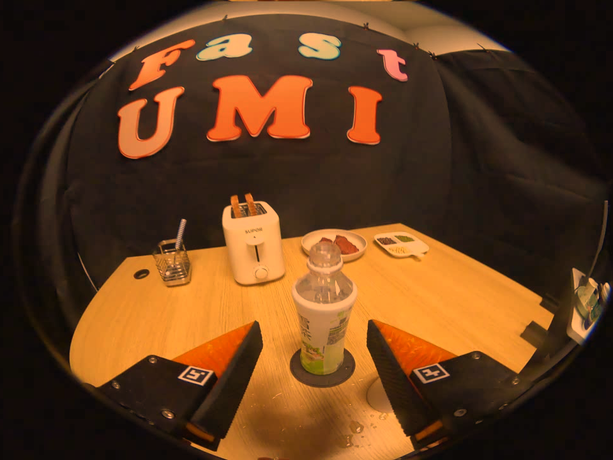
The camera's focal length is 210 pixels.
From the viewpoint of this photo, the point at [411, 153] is 79.9 centimetres away.
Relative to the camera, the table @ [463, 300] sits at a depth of 34.6 centimetres.
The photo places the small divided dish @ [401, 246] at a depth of 59.6 centimetres.
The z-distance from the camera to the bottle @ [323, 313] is 15.4 centimetres.
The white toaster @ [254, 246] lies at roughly 40.0 centimetres from the camera.
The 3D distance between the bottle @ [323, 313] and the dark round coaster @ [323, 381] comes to 16.6 centimetres.
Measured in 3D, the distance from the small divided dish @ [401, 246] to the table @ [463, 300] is 28.6 centimetres.
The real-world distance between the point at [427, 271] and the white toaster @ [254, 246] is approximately 43.3 centimetres.
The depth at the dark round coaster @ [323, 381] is 21.0 centimetres.
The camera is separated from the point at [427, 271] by 46.8 centimetres.
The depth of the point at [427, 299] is 36.7 centimetres.
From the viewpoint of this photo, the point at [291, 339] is 29.2 centimetres away.
